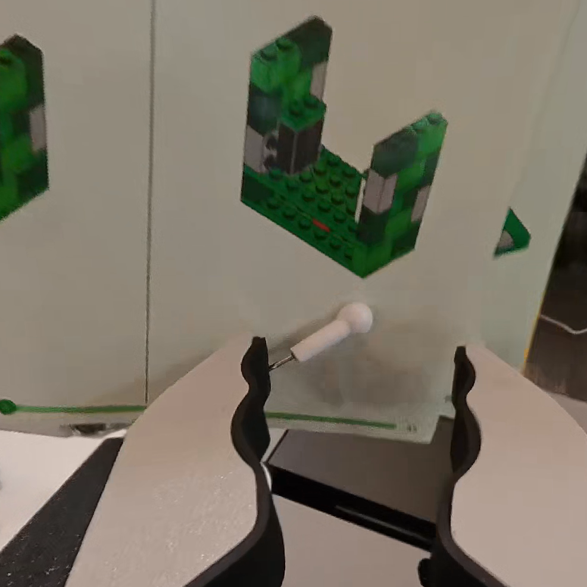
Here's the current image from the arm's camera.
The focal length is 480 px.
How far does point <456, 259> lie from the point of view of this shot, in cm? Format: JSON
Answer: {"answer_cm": 13.5}
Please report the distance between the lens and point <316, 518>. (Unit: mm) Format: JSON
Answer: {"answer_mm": 290}
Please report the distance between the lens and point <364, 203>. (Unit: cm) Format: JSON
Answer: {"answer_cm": 13.3}
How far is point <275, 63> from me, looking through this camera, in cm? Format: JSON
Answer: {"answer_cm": 12.6}
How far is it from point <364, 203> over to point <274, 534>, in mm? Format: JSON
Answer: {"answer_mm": 90}
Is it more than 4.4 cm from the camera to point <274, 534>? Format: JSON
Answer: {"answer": true}
